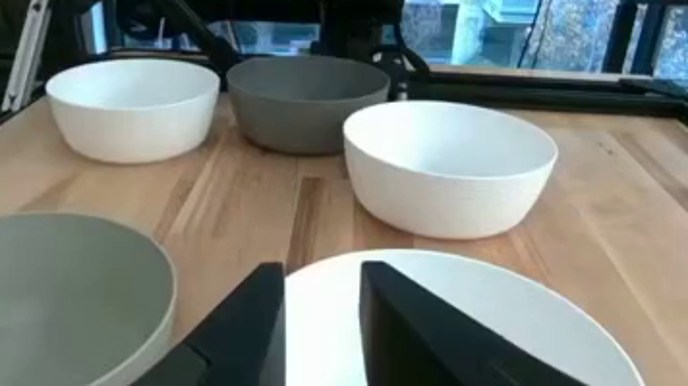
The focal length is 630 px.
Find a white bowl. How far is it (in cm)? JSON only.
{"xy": [449, 161], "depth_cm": 53.1}
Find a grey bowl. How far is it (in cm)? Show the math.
Location: (300, 118)
Opposite edges: (232, 105), (372, 105)
Size in the image = 372 - 232 = 140 px
Physical size ≈ 12.7 cm
Depth = focal length · physical size / size in the image = 630 · 12.7 / 140 = 57.1 cm
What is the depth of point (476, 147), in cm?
52.2
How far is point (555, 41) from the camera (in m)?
2.98
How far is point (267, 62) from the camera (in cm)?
66.1
